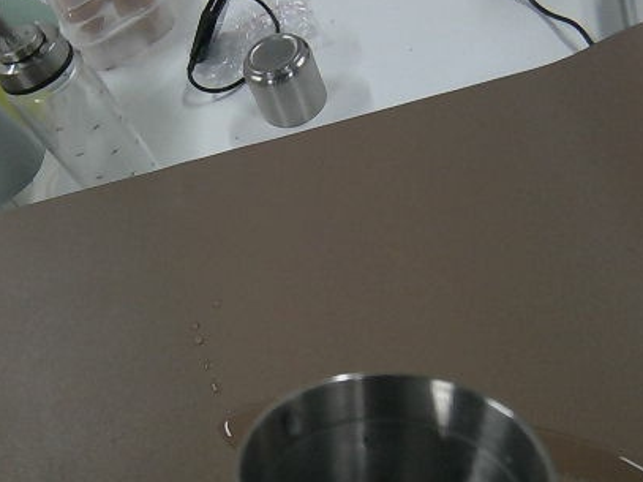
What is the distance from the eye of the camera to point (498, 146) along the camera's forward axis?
0.395 meters

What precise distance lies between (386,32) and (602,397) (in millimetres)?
425

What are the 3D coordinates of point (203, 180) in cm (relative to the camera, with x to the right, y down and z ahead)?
(-7.1, -3.6, 44.3)

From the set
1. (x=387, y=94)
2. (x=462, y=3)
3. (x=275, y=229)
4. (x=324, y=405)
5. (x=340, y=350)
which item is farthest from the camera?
(x=462, y=3)

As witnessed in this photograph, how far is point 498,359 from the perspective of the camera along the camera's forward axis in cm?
32.5

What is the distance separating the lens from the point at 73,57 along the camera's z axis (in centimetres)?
47.9

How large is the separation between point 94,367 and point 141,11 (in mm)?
438

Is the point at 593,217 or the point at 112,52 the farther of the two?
the point at 112,52

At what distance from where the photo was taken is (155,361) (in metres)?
0.376

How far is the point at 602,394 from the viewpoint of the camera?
11.91 inches

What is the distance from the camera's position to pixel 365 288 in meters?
0.366

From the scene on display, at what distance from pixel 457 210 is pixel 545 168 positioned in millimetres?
50

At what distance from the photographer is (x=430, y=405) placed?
0.600ft

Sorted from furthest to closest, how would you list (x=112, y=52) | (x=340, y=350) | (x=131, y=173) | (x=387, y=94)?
(x=112, y=52) > (x=387, y=94) > (x=131, y=173) > (x=340, y=350)

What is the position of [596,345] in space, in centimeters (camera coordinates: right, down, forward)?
(11.9, 4.5, 31.6)

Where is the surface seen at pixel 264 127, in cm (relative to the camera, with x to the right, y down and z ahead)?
(-4.7, -9.4, 61.5)

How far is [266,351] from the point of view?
360mm

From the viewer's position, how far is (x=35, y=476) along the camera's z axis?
0.354 metres

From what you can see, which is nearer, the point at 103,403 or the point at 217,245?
the point at 103,403

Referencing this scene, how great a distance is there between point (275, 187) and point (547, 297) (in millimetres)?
167

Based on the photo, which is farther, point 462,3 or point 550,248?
point 462,3

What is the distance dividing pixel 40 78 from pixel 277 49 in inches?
7.37

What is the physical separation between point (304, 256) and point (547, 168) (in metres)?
0.133
